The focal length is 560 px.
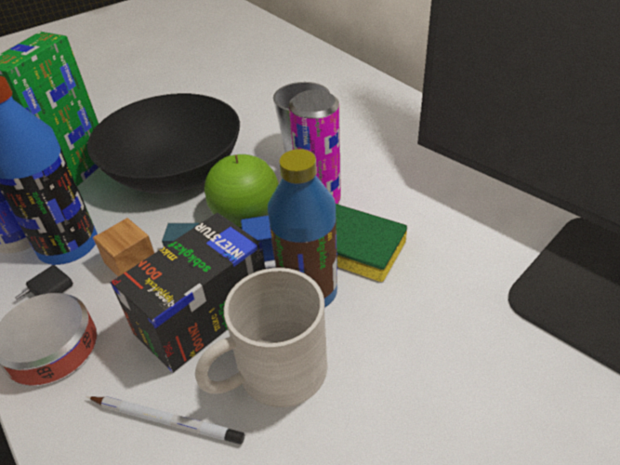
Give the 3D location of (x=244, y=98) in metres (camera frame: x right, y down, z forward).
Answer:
(-0.100, -0.205, 0.851)

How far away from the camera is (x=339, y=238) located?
583 millimetres

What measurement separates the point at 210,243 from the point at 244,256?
0.037 metres

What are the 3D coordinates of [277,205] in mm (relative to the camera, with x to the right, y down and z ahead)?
(-28, -23, 473)

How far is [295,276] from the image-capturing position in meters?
0.468

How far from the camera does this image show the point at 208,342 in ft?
1.713

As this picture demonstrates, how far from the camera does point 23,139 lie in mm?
518

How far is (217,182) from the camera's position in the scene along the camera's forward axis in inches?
23.41

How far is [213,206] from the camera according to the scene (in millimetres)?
605

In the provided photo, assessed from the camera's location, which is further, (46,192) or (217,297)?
(46,192)

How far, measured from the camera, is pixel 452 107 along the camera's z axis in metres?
0.553

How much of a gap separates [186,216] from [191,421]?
0.271 meters

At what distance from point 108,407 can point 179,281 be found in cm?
12.3

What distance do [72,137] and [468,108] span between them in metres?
0.467

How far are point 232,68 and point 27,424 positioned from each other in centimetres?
63.4

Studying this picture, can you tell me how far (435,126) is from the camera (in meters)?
0.582

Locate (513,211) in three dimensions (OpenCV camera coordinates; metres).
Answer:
(0.234, -0.024, 0.636)

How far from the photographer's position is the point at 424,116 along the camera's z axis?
1.922 ft

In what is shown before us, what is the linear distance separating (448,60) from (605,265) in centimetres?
25.9
